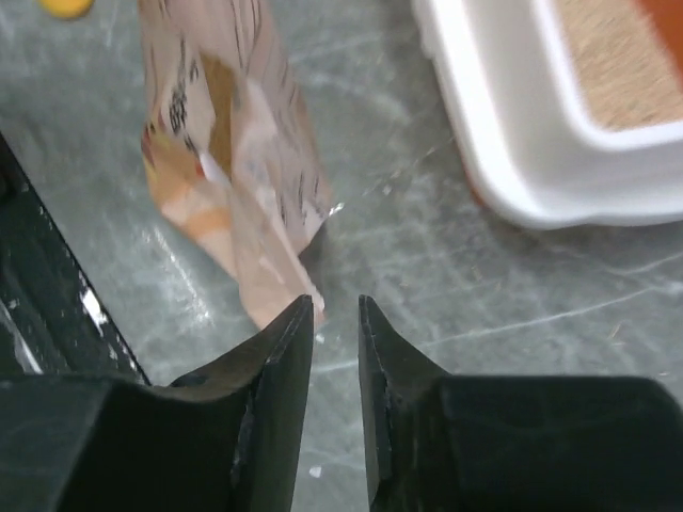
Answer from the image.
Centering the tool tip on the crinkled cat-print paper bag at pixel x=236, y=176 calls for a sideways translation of 1.8 inches to the left.
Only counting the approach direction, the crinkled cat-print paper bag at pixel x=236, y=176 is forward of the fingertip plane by 2.7 inches.
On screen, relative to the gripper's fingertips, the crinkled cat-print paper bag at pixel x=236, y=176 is higher.
